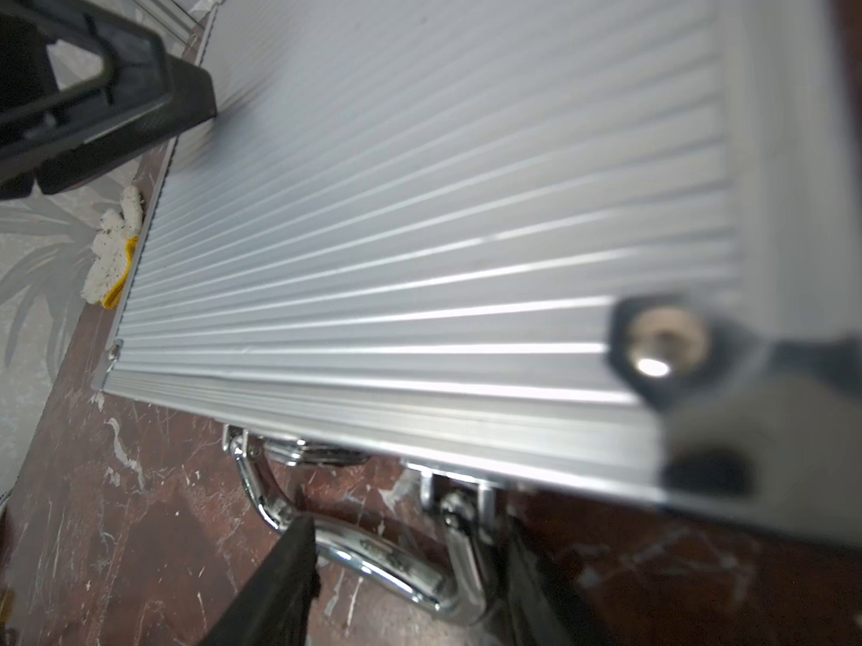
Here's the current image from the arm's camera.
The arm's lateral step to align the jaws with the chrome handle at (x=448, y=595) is 0.01 m right.
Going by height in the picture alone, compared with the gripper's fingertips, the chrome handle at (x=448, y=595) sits lower.
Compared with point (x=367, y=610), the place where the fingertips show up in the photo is higher.
